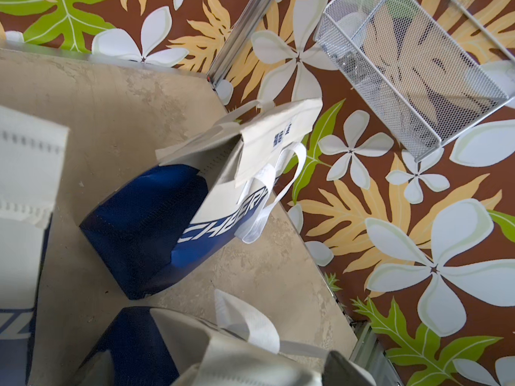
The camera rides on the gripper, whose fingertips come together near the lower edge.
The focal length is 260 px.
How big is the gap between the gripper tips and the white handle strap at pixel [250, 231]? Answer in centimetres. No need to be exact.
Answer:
About 25 centimetres.
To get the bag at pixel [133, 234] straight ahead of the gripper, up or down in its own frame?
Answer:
Down.
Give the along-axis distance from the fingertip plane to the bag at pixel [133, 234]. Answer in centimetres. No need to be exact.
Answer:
About 20 centimetres.
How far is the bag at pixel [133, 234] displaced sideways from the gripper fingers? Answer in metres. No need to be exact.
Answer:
0.10 metres left.
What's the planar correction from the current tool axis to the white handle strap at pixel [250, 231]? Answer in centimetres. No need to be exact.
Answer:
4 centimetres right; 7 centimetres down.
